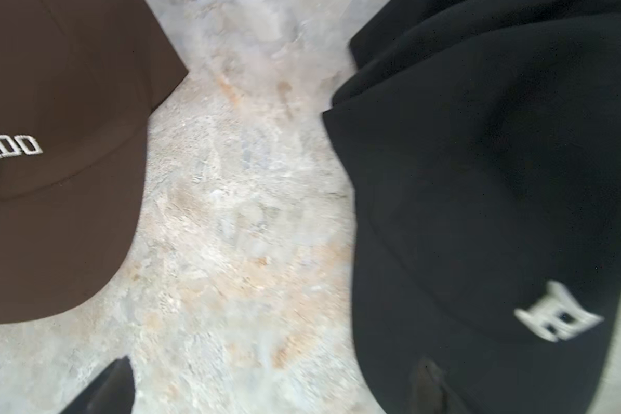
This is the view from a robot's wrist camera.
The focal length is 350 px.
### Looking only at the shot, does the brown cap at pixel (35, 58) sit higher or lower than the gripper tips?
higher

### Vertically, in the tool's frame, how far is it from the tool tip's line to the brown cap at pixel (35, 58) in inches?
2.3 in up

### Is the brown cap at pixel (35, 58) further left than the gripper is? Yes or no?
yes

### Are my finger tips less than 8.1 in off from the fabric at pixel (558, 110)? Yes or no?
yes

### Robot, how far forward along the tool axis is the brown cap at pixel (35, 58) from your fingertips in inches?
5.5 in

